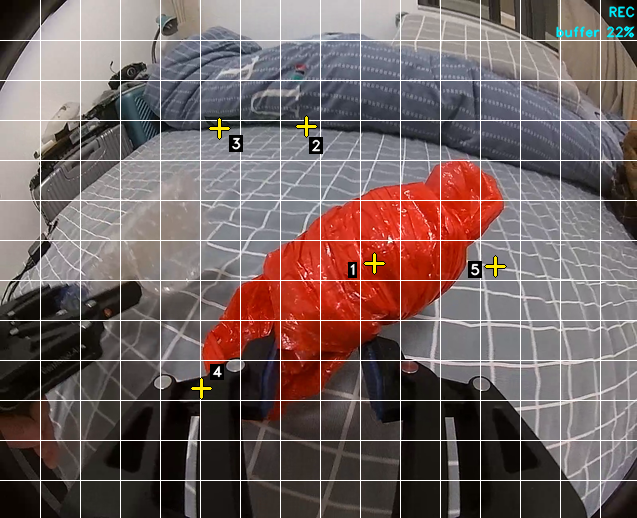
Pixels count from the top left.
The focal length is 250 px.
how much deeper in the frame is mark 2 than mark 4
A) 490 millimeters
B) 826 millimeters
A)
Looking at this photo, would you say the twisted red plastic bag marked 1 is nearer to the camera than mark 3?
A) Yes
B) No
A)
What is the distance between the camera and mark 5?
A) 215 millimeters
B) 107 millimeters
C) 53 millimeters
A)
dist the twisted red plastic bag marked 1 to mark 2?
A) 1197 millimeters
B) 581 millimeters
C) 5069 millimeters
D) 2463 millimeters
B)
